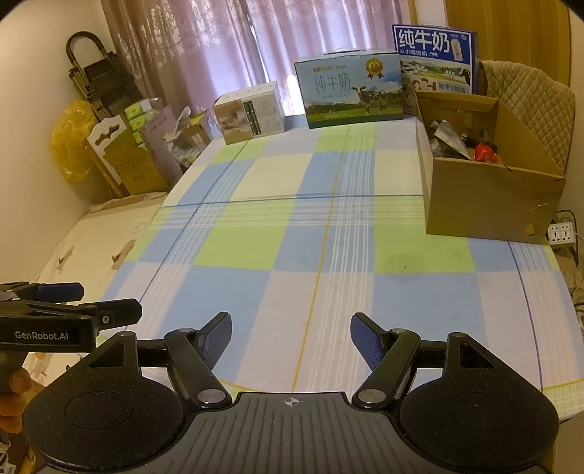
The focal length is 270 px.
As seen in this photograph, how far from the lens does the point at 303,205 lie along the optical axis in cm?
48.9

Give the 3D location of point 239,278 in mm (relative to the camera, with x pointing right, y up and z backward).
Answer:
(-76, -38, -399)

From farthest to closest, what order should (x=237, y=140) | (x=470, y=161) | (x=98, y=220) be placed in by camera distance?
(x=98, y=220), (x=237, y=140), (x=470, y=161)

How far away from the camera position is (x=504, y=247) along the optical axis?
320 mm

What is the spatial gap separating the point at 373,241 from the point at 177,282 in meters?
0.316

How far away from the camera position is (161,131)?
1213mm

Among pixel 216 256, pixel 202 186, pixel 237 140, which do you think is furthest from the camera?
pixel 237 140

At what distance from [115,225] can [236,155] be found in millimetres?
896

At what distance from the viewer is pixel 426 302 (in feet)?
0.997

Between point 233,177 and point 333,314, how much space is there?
42.9cm

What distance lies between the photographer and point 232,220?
50.5cm

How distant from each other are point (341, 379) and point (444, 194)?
0.264m

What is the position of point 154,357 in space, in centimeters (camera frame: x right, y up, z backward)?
(-4.6, -3.6, -8.0)

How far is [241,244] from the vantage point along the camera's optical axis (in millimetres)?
452

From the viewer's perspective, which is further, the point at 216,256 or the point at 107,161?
the point at 107,161

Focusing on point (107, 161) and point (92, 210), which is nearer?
point (107, 161)

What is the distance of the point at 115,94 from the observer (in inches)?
55.11

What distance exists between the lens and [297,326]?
0.325m

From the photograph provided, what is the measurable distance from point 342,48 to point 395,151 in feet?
3.764

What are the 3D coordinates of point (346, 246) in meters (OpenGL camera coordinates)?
(0.081, 0.009, -0.398)

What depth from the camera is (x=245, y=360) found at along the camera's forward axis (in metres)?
0.306
